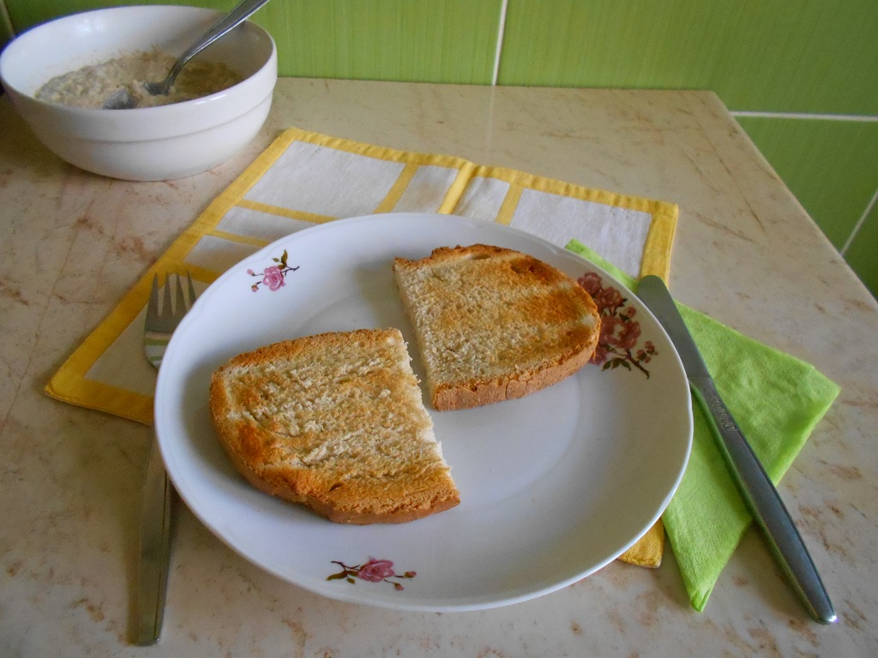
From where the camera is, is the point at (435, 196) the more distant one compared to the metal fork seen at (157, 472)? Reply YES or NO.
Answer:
YES
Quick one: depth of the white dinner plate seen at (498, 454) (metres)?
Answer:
0.390 metres
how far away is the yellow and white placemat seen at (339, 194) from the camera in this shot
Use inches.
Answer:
21.5 inches
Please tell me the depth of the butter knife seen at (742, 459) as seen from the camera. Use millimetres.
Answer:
380 millimetres
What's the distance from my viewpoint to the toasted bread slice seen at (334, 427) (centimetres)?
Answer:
38.0 centimetres
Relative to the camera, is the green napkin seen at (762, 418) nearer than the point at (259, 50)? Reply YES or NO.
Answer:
YES
